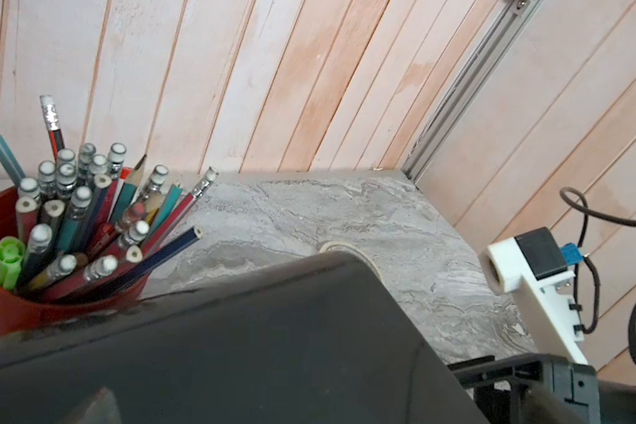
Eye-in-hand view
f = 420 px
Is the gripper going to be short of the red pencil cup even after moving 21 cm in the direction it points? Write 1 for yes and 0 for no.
0
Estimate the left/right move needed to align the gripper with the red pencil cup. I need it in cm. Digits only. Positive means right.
-15.3
